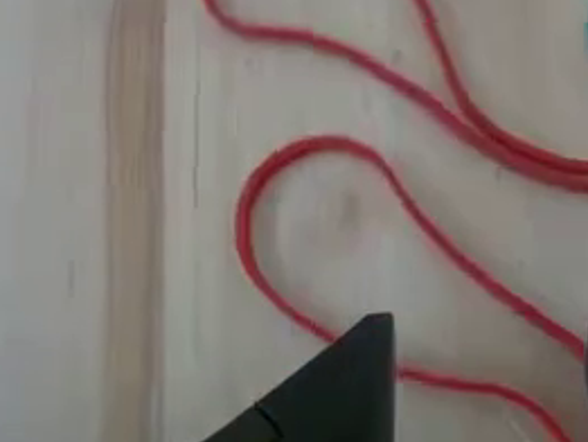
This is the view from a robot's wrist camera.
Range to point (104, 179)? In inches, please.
roughly 5.6 inches

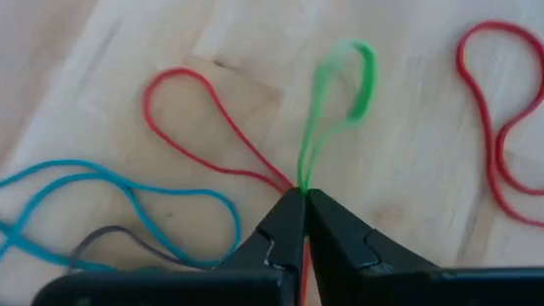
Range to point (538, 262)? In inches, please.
roughly 4.9 inches

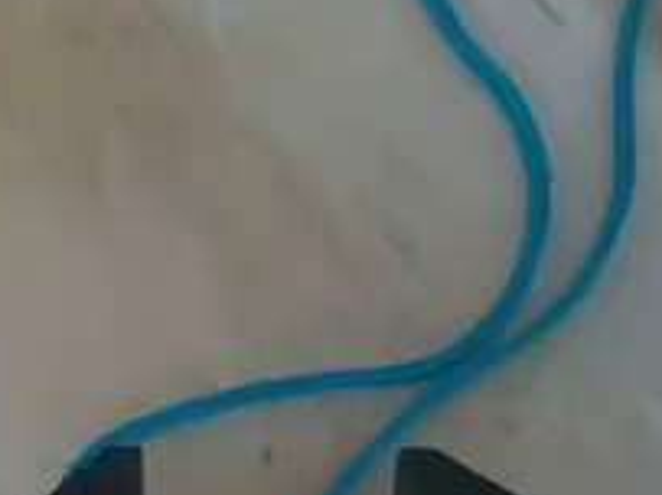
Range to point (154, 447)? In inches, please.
roughly 4.8 inches

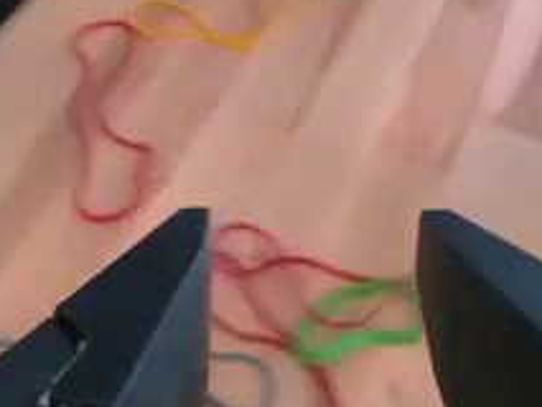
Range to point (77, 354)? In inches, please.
roughly 2.7 inches

